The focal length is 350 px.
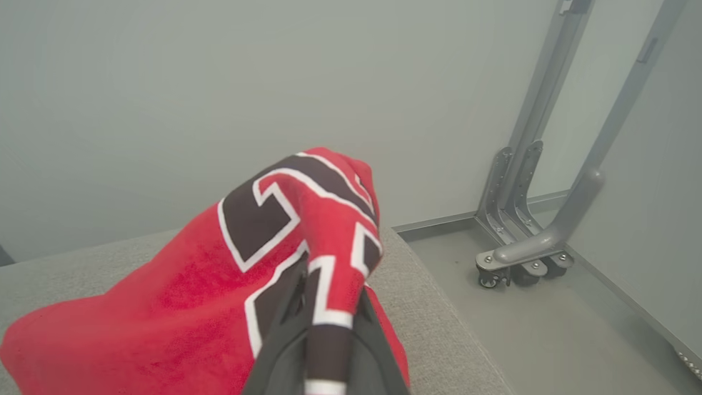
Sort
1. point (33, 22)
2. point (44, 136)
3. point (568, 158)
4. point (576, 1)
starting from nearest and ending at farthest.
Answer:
1. point (33, 22)
2. point (44, 136)
3. point (576, 1)
4. point (568, 158)

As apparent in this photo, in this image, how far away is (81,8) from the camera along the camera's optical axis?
0.40m

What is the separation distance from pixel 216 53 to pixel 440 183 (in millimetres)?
450

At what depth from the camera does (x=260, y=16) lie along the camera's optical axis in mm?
464

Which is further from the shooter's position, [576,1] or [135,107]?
[576,1]

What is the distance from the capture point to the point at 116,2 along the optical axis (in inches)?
15.99

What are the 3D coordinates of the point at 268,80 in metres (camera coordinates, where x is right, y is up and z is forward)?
(-0.116, 0.163, 0.507)

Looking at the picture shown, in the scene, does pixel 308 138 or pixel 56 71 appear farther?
pixel 308 138

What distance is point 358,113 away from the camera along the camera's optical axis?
1.893ft

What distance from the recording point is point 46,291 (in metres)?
0.27

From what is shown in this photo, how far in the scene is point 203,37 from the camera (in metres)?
0.45

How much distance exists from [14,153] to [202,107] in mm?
262

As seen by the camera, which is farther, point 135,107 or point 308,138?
point 308,138

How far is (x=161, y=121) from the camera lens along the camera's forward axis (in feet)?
1.60

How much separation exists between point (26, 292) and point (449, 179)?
650mm

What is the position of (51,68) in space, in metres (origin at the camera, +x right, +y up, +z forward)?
(-0.367, 0.160, 0.415)

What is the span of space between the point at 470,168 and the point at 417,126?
0.16 metres

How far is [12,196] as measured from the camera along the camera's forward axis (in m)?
0.47

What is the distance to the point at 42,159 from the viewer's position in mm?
460

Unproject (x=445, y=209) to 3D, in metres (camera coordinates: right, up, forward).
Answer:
(0.193, -0.027, 0.748)

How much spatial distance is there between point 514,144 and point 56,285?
726mm

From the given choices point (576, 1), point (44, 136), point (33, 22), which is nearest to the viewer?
point (33, 22)

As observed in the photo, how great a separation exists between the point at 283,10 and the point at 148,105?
0.22m
